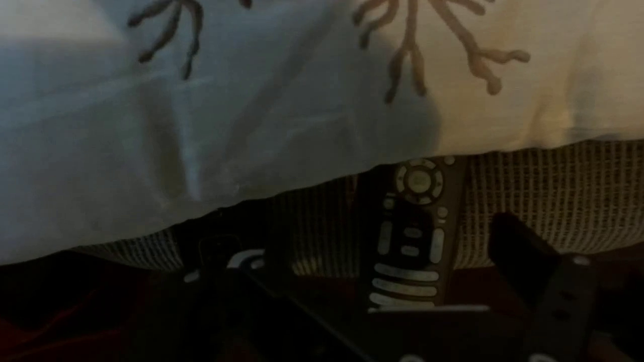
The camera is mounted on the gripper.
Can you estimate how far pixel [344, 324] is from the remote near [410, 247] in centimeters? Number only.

12.3

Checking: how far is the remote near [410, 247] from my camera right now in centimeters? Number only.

19.8

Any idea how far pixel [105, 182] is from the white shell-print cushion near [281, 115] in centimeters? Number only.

7.0

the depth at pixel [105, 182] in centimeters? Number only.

13.6

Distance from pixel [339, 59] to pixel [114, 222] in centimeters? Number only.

10.8

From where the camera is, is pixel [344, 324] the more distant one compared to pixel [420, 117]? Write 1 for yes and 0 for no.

0

